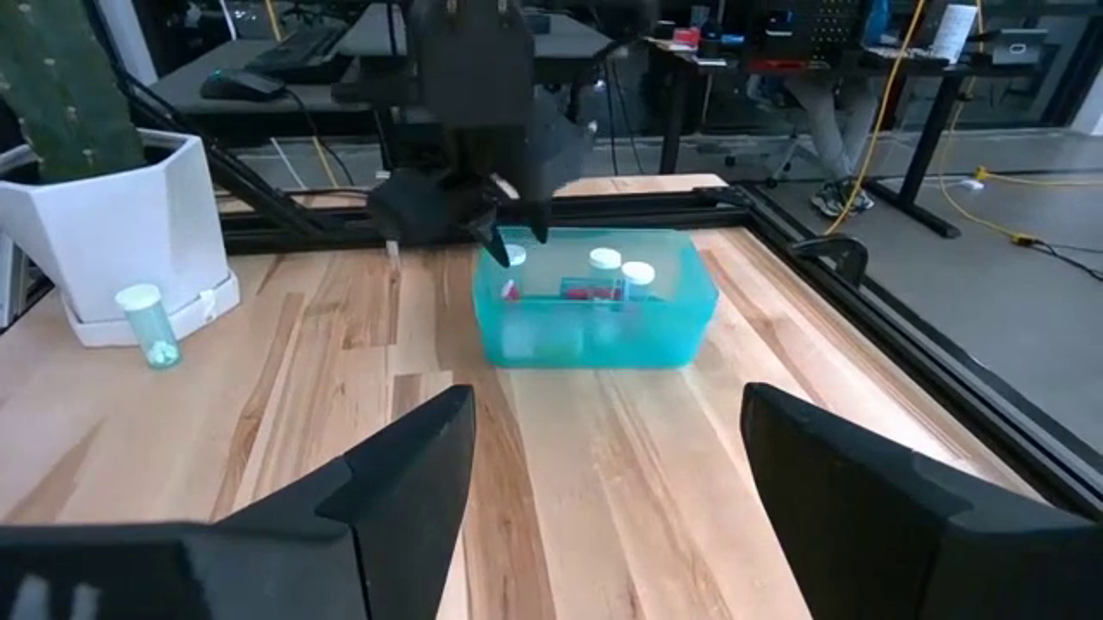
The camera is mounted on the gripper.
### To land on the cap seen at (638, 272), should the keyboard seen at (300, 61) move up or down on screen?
down

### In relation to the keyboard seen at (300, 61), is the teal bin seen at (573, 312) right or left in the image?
right

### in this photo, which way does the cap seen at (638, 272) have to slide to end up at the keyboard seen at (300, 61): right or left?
left

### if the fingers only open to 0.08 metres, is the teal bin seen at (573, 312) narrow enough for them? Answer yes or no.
no

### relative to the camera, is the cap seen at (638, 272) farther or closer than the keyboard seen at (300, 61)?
closer

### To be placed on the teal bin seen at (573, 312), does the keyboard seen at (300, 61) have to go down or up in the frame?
down

